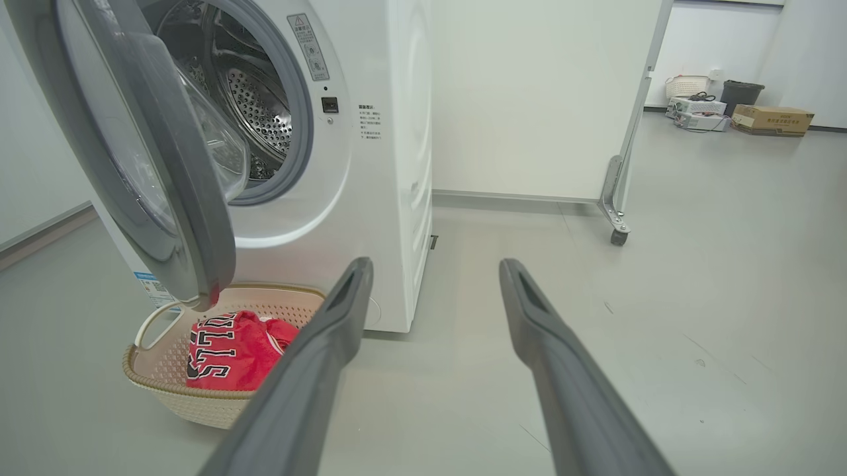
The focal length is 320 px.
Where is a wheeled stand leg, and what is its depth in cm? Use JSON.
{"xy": [616, 164], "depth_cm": 102.3}
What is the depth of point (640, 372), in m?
0.595
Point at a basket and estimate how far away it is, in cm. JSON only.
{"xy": [683, 84], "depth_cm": 263.0}
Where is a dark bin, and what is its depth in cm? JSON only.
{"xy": [739, 91], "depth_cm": 235.2}
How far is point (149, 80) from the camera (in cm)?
21.7
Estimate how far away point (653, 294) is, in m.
0.774
